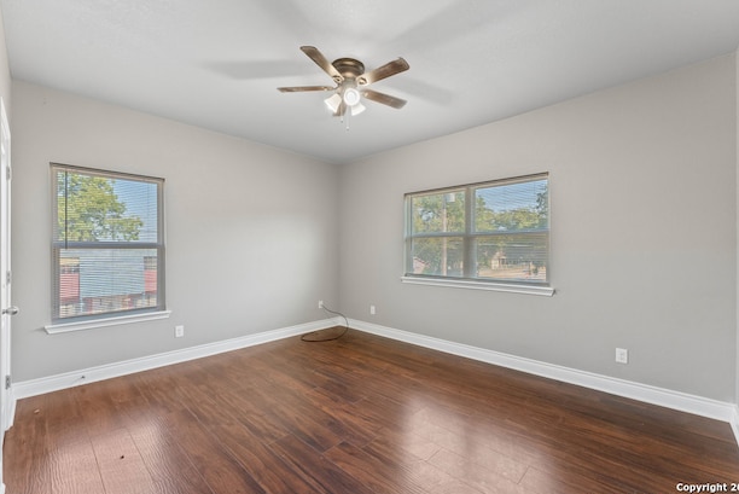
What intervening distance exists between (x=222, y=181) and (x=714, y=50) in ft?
14.8

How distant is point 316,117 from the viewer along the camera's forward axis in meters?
3.53

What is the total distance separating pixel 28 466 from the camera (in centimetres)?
193

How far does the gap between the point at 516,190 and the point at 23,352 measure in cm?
468

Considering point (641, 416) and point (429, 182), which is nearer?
point (641, 416)

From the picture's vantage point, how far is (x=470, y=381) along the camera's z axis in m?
3.15

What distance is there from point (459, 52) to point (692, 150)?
6.25 ft

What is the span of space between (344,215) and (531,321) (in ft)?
10.0

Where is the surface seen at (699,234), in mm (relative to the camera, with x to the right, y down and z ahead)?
(2452, -89, 2473)

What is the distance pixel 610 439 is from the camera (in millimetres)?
2176

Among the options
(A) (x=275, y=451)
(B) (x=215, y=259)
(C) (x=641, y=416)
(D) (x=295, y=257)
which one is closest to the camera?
(A) (x=275, y=451)

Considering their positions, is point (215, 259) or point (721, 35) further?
point (215, 259)

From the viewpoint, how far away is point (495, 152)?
361cm

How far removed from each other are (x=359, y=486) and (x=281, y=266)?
10.6 ft

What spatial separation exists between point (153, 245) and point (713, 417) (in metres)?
5.02

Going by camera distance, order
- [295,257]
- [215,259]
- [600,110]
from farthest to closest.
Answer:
[295,257]
[215,259]
[600,110]

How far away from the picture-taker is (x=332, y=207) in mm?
5311

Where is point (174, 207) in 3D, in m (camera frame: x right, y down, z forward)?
(-2.10, -0.43, 3.63)

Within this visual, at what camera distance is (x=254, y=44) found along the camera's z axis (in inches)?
89.3

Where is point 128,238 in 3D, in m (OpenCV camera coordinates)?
(-2.39, -0.08, 3.34)

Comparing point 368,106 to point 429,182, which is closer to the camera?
point 368,106

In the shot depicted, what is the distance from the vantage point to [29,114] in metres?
2.80

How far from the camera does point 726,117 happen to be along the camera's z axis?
7.80 ft
